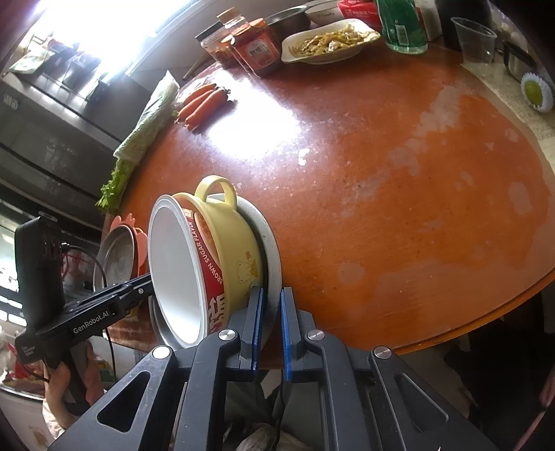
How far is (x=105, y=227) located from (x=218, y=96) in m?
0.493

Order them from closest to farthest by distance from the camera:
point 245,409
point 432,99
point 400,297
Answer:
point 400,297, point 432,99, point 245,409

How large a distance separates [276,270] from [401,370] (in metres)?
0.088

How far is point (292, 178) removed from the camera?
0.203 metres

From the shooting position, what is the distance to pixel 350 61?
0.224 metres

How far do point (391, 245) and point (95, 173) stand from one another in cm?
134.6

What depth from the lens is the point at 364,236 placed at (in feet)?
0.499

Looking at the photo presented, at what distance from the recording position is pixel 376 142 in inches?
6.65

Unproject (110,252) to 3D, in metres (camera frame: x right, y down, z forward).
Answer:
(-0.284, 0.026, 0.293)

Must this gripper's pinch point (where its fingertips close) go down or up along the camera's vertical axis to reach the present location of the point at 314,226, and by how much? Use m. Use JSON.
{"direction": "up", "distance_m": 0.046}

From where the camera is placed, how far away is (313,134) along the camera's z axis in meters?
0.208

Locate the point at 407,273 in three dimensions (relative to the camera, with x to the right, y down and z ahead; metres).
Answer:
(0.093, 0.025, 0.127)

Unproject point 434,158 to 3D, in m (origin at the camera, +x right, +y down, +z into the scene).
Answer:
(0.138, -0.068, 0.136)

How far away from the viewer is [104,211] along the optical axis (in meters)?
0.459

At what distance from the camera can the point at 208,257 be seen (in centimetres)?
10.5

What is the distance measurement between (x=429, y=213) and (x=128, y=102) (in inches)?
57.17

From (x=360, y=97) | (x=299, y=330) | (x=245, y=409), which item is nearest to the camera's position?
(x=299, y=330)

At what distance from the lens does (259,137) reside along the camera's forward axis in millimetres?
250

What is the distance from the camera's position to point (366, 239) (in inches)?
5.92

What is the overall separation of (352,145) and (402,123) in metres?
0.060

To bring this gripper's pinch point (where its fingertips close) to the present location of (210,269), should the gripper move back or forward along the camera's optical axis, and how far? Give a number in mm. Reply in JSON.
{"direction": "back", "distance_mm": 26}

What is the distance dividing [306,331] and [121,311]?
5.37 inches

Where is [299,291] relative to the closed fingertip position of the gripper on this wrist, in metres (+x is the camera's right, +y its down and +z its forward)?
(0.019, 0.006, 0.035)

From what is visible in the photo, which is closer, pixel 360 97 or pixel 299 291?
pixel 299 291

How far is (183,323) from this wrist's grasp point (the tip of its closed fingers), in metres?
0.077

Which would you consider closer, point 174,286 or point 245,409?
point 174,286

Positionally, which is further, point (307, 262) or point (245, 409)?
point (245, 409)
